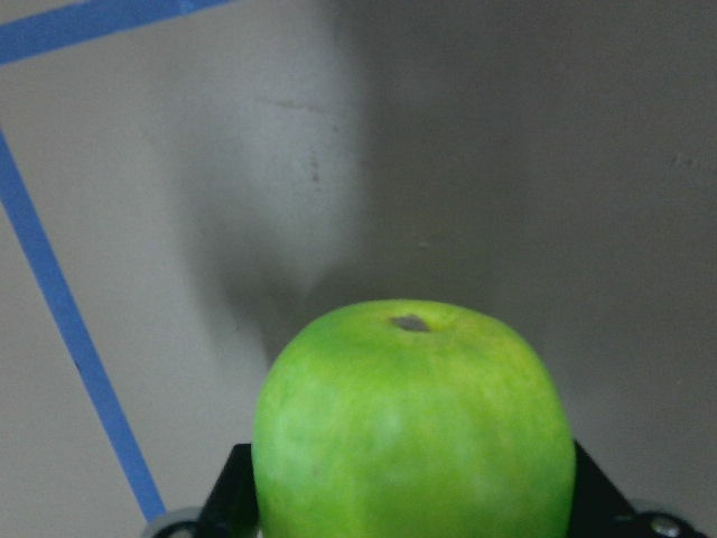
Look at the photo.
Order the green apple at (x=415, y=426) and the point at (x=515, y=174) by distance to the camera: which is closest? Of the green apple at (x=415, y=426) and the point at (x=515, y=174), the lower depth value goes to the green apple at (x=415, y=426).
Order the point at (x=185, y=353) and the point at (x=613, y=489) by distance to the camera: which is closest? Of the point at (x=185, y=353) and the point at (x=613, y=489), the lower depth value goes to the point at (x=613, y=489).
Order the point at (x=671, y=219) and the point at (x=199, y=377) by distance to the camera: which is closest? Of the point at (x=671, y=219) and the point at (x=199, y=377), the lower depth value goes to the point at (x=671, y=219).
